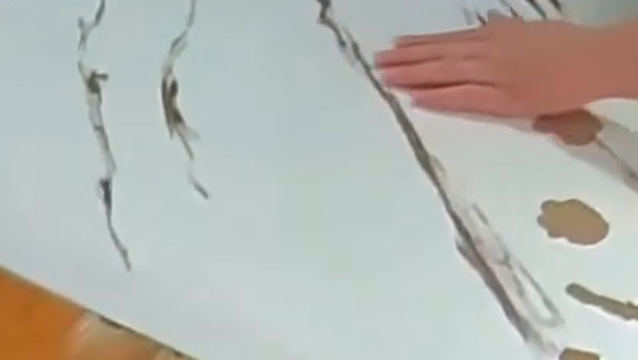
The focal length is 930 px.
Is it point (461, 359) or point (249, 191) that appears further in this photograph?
point (249, 191)

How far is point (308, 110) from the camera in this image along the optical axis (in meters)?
0.634

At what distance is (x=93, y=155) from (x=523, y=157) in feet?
0.918

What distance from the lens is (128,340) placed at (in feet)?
1.382

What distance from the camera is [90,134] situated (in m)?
0.606

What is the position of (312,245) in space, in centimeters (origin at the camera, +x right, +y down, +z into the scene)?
(-0.3, 3.8, 53.9)

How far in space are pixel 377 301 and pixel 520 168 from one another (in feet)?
0.524

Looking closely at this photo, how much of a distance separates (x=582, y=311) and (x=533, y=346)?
0.039m

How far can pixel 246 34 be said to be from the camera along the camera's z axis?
0.707 m

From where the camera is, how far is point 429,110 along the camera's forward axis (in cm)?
64.3

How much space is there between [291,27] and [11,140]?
0.759 ft

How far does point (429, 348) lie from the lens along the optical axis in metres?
0.489

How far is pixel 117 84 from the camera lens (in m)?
0.648

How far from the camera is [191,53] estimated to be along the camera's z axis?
0.682 metres

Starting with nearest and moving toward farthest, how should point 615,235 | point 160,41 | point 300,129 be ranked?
point 615,235
point 300,129
point 160,41

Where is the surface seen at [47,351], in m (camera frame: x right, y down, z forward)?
(-0.118, 0.074, 0.412)

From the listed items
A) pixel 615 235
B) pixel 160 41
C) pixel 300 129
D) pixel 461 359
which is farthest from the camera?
pixel 160 41

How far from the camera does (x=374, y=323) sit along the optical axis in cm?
50.0

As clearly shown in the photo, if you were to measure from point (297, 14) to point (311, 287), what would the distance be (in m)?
0.289

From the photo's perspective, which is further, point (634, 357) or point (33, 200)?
point (33, 200)

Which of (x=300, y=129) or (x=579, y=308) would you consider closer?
(x=579, y=308)

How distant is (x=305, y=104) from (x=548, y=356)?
24.6 centimetres

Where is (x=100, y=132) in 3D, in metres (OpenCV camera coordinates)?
(-0.141, -0.031, 0.607)
